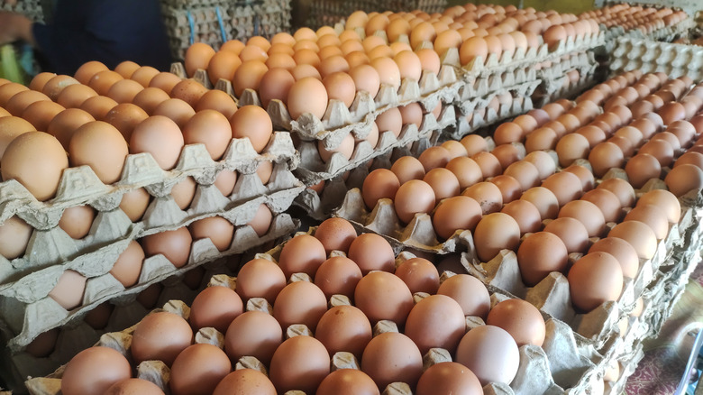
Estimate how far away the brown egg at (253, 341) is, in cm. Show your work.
Endpoints: (224, 337), (282, 337)
True size ~ 4.3 cm
Apparent size = 282 - 224 = 58 px
Focal length ~ 480 px
Distance = focal length * true size / apparent size = 480 * 4.3 / 58 = 35.6 cm
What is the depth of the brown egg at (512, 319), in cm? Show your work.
Endpoints: (493, 306), (544, 341)
True size ~ 4.7 cm
Apparent size = sqrt((544 - 493)**2 + (341 - 306)**2) = 62 px
Distance = focal length * true size / apparent size = 480 * 4.7 / 62 = 36.4 cm
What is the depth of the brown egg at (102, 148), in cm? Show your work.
Endpoints: (72, 136), (124, 166)
True size ~ 5.1 cm
Apparent size = sqrt((124 - 72)**2 + (166 - 136)**2) = 60 px
Distance = focal length * true size / apparent size = 480 * 5.1 / 60 = 40.8 cm
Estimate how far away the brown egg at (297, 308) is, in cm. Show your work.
Endpoints: (273, 305), (327, 305)
True size ~ 4.3 cm
Apparent size = 327 - 273 = 54 px
Distance = focal length * true size / apparent size = 480 * 4.3 / 54 = 38.2 cm
